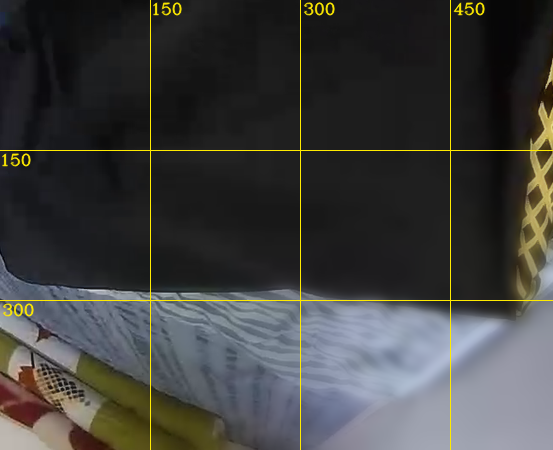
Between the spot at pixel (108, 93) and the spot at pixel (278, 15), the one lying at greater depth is the spot at pixel (108, 93).
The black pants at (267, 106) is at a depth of 170 millimeters.
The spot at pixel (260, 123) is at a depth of 176 millimeters.
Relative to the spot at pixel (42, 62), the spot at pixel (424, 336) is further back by 195 millimeters.
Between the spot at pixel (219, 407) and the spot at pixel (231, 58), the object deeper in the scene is the spot at pixel (219, 407).
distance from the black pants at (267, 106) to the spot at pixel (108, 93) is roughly 67 millimeters
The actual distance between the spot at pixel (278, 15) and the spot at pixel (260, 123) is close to 39 millimeters.
